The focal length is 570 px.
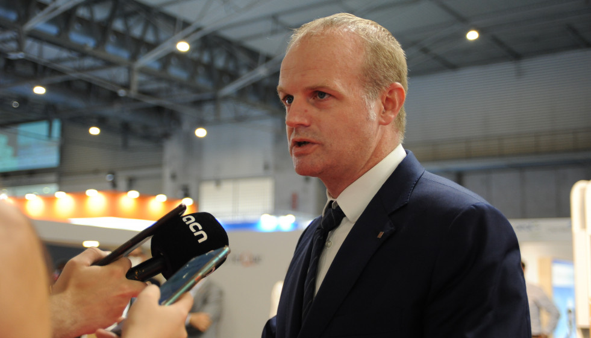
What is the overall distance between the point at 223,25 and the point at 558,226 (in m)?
9.27

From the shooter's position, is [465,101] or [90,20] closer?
[90,20]

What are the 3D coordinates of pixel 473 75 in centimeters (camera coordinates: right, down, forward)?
(534, -281, 1714)

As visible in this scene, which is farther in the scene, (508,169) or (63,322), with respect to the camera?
(508,169)

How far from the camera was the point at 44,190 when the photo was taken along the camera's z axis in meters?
23.6

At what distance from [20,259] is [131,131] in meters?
21.8

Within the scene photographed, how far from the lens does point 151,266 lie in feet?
3.82

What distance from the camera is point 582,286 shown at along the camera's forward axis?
430 centimetres

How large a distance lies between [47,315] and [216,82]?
15.0 meters

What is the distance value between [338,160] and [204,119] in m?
18.5

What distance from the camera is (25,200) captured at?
9.70 meters

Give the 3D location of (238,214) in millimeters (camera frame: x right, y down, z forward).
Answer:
(-1979, 1589, 20000)

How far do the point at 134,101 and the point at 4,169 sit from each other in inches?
375

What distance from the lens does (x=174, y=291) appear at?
0.89 m

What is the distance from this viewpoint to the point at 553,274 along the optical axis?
33.6ft

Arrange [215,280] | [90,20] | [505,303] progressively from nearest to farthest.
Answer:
[505,303] → [215,280] → [90,20]

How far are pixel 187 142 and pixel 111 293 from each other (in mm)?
20549

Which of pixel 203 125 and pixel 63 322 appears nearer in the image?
pixel 63 322

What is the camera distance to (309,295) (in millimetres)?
1364

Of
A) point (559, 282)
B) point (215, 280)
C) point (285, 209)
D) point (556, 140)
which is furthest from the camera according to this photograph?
point (285, 209)

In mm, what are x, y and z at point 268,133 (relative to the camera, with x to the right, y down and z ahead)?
(-927, -1253, 20016)

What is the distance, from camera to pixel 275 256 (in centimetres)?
752

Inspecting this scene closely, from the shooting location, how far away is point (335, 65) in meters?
1.43
